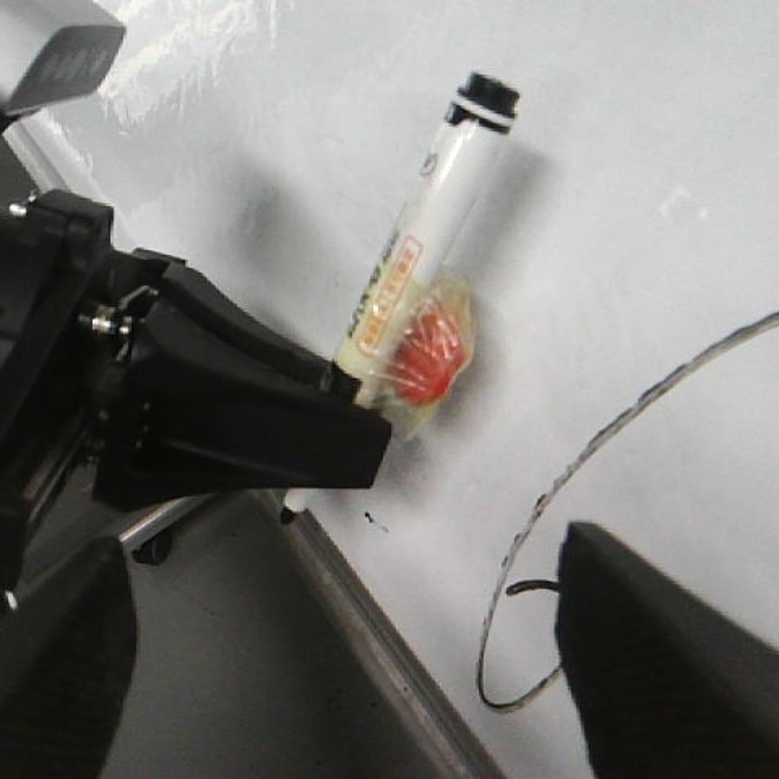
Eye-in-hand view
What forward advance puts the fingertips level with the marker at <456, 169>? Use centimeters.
roughly 11 cm
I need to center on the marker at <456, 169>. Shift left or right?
right
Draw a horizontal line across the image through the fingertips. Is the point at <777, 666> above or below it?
below
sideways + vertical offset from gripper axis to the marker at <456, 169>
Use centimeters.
right by 3 cm, then up by 5 cm
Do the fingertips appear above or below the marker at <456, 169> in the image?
below
